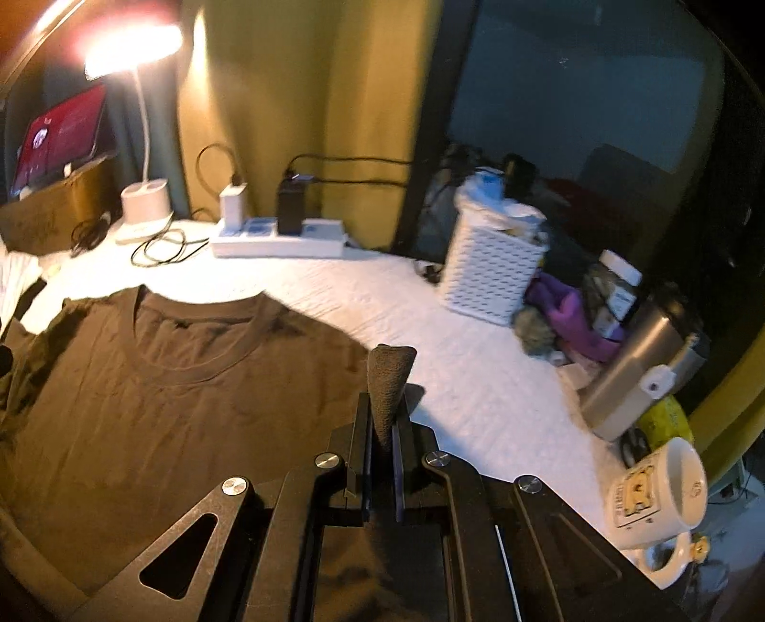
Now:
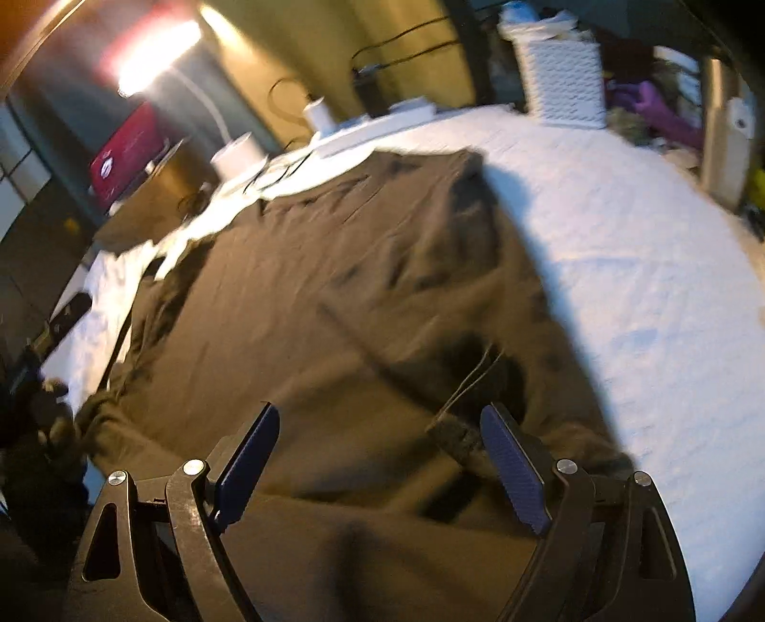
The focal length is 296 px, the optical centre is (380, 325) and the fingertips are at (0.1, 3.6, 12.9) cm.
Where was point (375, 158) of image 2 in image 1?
[260, 302]
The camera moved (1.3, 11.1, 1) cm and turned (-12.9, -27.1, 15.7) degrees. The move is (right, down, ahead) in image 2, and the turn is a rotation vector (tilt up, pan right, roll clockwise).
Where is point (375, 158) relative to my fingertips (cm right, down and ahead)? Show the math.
Same point in image 1: (260, 302)
Lens distortion: too large to triangulate
Estimated depth: about 28.5 cm
Right of the camera: about -0.6 cm
Down from the camera: about -18.3 cm
Offset = (right, down, depth) - fingertips = (-0.6, -18.3, 28.5) - (0.1, 3.6, 12.9) = (-0.7, -21.9, 15.6) cm
Between the fingers? no
